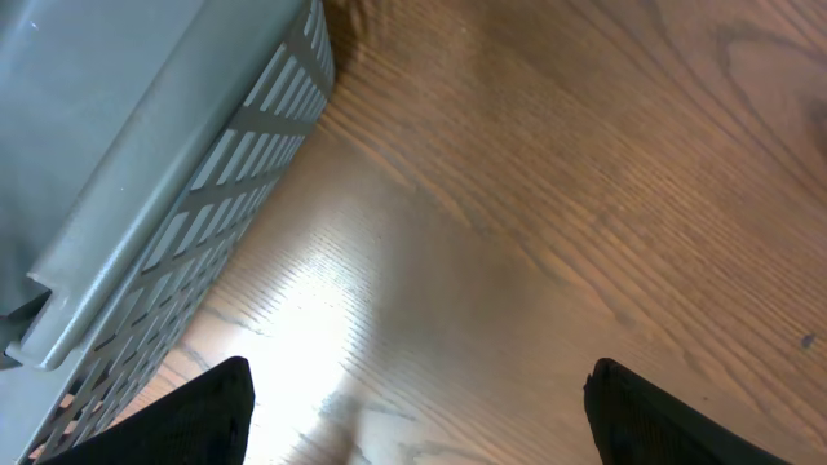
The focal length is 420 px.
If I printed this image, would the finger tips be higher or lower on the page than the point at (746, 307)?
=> lower
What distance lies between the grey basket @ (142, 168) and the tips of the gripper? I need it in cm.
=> 8.8
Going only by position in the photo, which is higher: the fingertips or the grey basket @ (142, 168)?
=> the grey basket @ (142, 168)
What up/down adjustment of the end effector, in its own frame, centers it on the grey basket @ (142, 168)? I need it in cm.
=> 3.9 up
